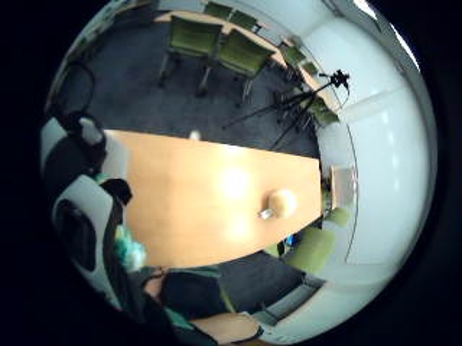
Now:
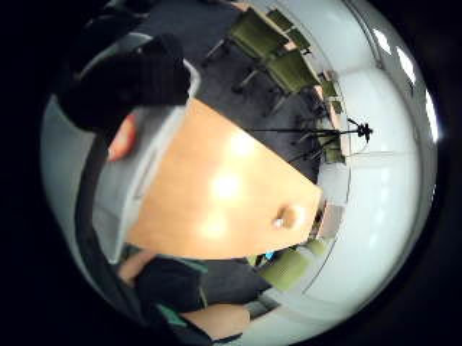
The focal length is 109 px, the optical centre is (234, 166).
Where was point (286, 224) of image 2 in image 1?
[275, 213]
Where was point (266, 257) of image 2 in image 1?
[287, 243]
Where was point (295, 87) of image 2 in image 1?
[253, 66]
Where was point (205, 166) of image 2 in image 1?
[160, 187]
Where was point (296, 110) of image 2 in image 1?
[270, 87]
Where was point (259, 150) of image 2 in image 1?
[211, 150]
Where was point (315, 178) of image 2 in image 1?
[315, 146]
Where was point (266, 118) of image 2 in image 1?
[241, 108]
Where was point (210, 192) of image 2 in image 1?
[173, 208]
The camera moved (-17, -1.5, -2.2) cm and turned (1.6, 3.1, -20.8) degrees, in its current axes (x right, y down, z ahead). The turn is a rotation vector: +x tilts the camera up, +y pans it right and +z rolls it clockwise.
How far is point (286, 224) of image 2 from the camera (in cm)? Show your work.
Same point in image 1: (275, 213)
Lens distortion: too large to triangulate
Depth by eye ~ 42.7 cm
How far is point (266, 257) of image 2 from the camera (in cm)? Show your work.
Same point in image 1: (287, 243)
Lens distortion: too large to triangulate
Depth by eye ~ 92.4 cm
